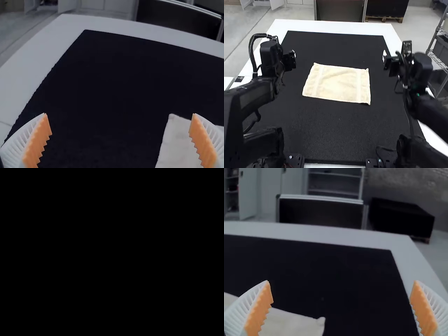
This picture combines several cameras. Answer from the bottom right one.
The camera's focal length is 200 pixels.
Give the depth of the towel at <294, 323> relative to the camera.

413 mm

Can you measure pixel <319, 193> to the towel at <294, 323>?

3561 mm

Is pixel <348, 300> nearer to the camera than pixel <402, 267>, or the other way round?

pixel <348, 300>

Tell me the distance from the viewpoint to pixel <296, 176>.

3262 mm

Is pixel <319, 193> out past 1900 mm from the camera? True or false?

true

Give me the depth of pixel <403, 324>.

439 mm

Pixel <341, 241> — depth?

896 mm

What's the distance from my viewpoint to pixel <304, 217>?

1650 mm

